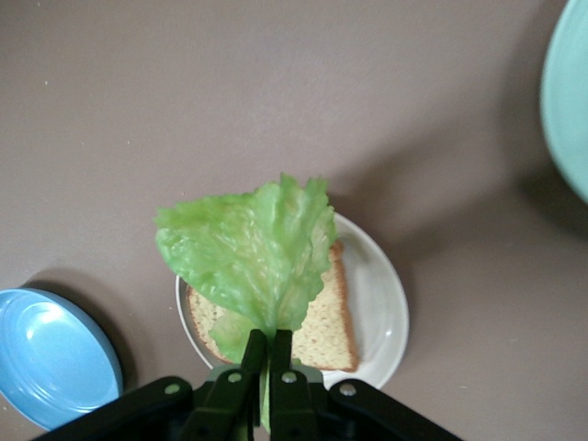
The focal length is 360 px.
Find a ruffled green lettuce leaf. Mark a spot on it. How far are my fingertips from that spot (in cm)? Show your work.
Where the fingertips would meet: pixel (272, 351), depth ≈ 16.4 cm
Ruffled green lettuce leaf: pixel (253, 253), depth ≈ 14.8 cm
Ahead = object depth - fingertip depth = 14.8 - 16.4 = -1.6 cm
Right of the fingertips ≈ -0.7 cm
Down from the fingertips ≈ -4.7 cm
Total distance = √(ahead² + right² + down²) = √((-1.6)² + (-0.7)² + (-4.7)²) = 5.0 cm
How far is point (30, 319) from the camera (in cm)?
40.9
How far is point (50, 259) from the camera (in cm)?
38.5
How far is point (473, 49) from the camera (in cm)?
22.6
